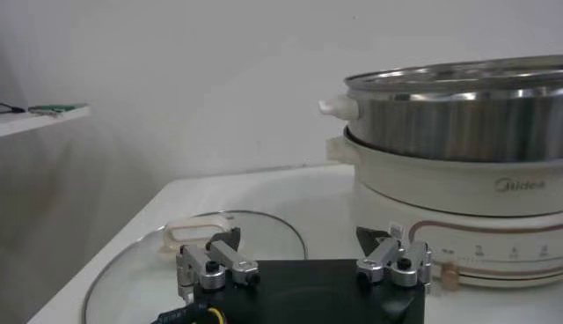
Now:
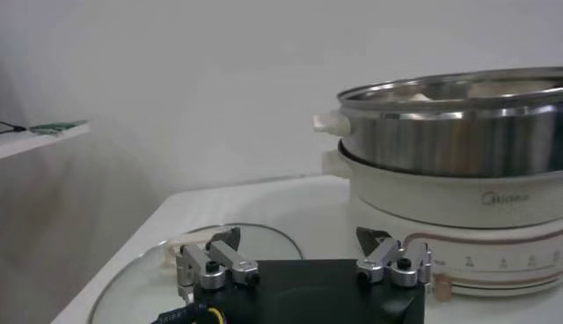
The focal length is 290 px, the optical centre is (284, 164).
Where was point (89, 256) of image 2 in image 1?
[87, 242]
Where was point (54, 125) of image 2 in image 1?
[53, 106]
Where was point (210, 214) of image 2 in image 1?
[211, 201]
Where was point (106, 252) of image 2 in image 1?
[104, 238]
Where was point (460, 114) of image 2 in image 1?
[474, 95]
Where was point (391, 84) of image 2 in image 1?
[400, 72]
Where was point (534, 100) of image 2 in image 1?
[553, 81]
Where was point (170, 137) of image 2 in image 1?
[171, 123]
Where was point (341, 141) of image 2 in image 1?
[348, 127]
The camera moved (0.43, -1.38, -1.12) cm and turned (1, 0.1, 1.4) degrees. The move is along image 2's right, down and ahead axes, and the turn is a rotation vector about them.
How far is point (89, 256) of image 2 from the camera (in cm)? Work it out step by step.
Same point in image 1: (87, 242)
Lens distortion: small
Corrected for the turn = (87, 242) rotated by (-1, -0.1, -1.4) degrees = (87, 252)
Shift in y = 252 - 256 = -4 px, too small to triangulate
Depth ≈ 81.6 cm
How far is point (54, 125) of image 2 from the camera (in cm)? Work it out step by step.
Same point in image 1: (53, 106)
Lens distortion: small
Corrected for the turn = (53, 106) rotated by (-1, -0.1, -1.4) degrees = (52, 117)
Shift in y = 117 - 125 = -8 px, too small to triangulate
Depth ≈ 56.4 cm
